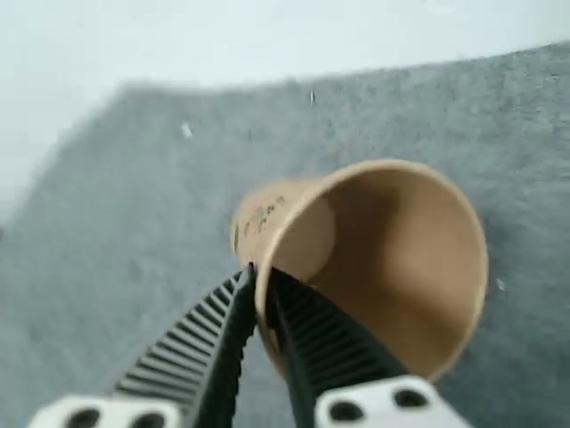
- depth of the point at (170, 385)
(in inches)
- 3.2 in or so.
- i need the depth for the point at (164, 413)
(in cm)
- Roughly 7.2 cm.
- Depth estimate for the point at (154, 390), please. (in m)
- It's about 0.081 m away.
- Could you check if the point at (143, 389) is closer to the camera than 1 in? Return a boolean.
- False
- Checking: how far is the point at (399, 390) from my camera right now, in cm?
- It's 7.5 cm away.
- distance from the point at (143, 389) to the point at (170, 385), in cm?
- The distance is about 0.5 cm.
